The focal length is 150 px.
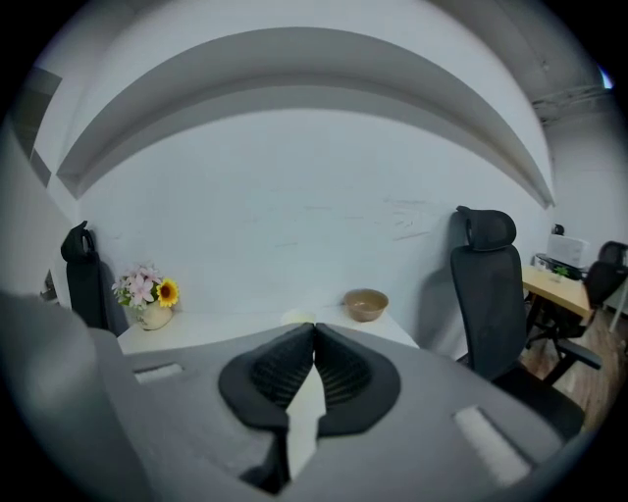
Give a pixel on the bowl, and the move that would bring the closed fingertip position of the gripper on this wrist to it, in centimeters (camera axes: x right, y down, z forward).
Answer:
(367, 304), offset (15.4, 10.0, 28.3)

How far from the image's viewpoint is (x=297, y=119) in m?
0.31

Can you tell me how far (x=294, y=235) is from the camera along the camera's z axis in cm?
37.4

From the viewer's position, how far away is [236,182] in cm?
33.1

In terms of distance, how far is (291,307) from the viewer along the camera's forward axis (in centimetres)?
41.2

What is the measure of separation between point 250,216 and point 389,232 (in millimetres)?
381

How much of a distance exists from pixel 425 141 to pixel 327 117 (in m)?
0.33

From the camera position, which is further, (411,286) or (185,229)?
(411,286)

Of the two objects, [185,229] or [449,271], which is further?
[449,271]

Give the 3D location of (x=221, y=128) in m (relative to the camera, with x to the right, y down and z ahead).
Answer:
(-0.255, -0.331, 0.295)

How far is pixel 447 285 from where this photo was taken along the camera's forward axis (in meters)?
0.47

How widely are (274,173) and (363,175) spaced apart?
0.762 feet

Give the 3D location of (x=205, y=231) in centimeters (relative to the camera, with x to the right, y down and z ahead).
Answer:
(-29.6, -4.9, 34.6)

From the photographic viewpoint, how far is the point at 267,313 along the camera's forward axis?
1.315 feet

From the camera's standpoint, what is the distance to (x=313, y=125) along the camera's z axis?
1.054 ft

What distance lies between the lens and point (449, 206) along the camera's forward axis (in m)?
0.41

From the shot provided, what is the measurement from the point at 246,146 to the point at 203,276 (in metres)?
0.38
